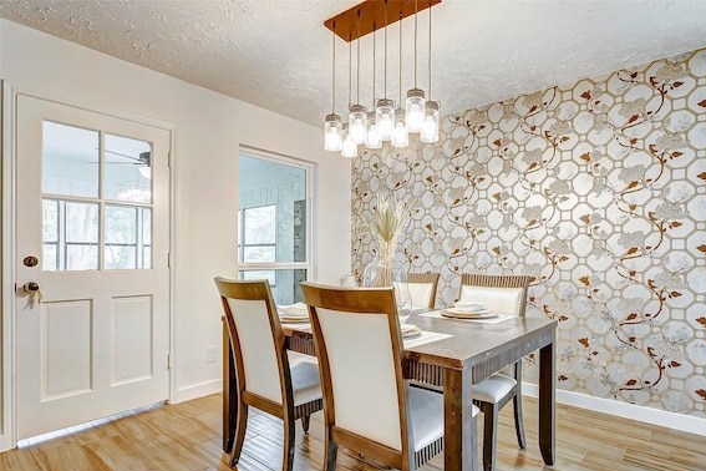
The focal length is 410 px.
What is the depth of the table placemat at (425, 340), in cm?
160.0
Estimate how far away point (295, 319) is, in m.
1.870
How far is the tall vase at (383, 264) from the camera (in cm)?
181.2
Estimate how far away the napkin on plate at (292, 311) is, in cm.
203.7
